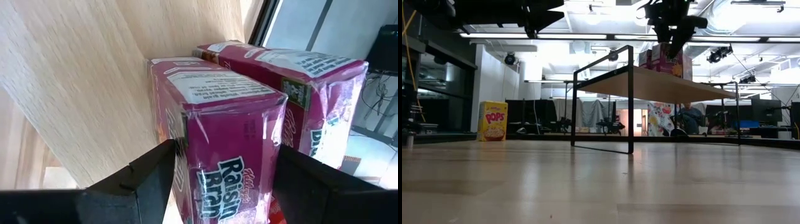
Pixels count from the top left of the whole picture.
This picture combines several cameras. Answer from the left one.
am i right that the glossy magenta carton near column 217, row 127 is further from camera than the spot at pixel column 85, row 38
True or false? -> false
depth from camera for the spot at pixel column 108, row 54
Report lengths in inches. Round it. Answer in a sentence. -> The spot at pixel column 108, row 54 is at a depth of 6 inches.
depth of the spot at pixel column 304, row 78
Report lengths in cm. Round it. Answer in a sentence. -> The estimated depth of the spot at pixel column 304, row 78 from the camera is 9 centimetres.
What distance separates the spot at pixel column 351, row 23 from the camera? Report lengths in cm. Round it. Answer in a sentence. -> From where the picture was taken, the spot at pixel column 351, row 23 is about 186 centimetres away.
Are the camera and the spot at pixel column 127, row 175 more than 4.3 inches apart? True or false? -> false
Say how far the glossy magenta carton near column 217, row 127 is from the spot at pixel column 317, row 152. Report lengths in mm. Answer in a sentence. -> As the crow flies, the glossy magenta carton near column 217, row 127 to the spot at pixel column 317, row 152 is 62 millimetres.
